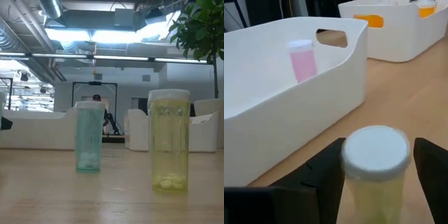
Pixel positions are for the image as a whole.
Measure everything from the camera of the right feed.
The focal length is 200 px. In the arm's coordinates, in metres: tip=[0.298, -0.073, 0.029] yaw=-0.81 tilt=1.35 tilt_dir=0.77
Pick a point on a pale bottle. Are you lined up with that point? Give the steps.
Pale bottle: pixel (375, 163)
Spot straight below the gripper: (375, 192)
Offset right in the picture ≈ -0.004 m
Offset up in the picture ≈ -0.028 m (as if seen from straight overhead; perspective puts the point's pixel above the landing spot)
Picture right, in the arm's axes = (cos(yaw), sin(yaw)) = (cos(-0.81), sin(-0.81)) = (0.689, -0.724)
Picture up, in the arm's axes = (-sin(yaw), cos(yaw)) = (0.724, 0.689)
Move = offset right * picture right + offset up * picture up = -0.004 * (0.689, -0.724) + (-0.028) * (0.724, 0.689) = (-0.023, -0.016) m
New position = tip + move = (0.298, -0.073) + (-0.023, -0.016) = (0.275, -0.089) m
Length of the move = sqrt((-0.023)^2 + (-0.016)^2) = 0.028 m
Lined up (within 0.02 m)? 0.028 >= 0.02, so no
